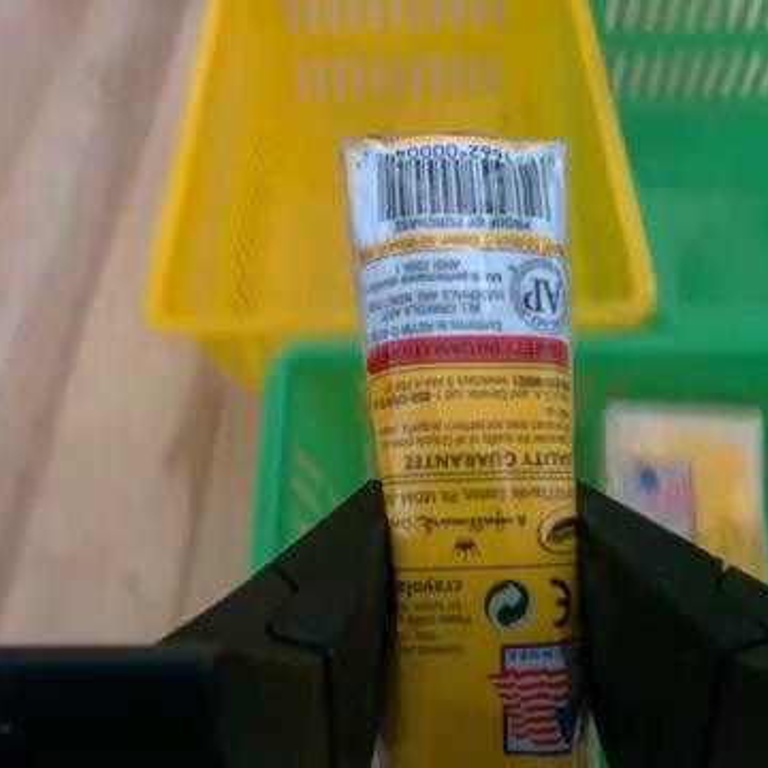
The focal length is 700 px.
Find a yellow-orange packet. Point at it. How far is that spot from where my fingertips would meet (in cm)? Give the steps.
Where the fingertips would meet: at (464, 509), depth ≈ 10.9 cm
Yellow-orange packet: at (468, 446), depth ≈ 8.6 cm
Ahead = object depth − fingertip depth = 8.6 − 10.9 = -2.3 cm
Right of the fingertips ≈ -0.2 cm
Down from the fingertips ≈ -1.2 cm
Total distance = √(ahead² + right² + down²) = √((-2.3)² + (-0.2)² + (-1.2)²) = 2.6 cm
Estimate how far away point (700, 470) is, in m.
0.15
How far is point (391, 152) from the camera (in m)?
0.09
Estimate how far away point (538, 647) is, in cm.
8.4
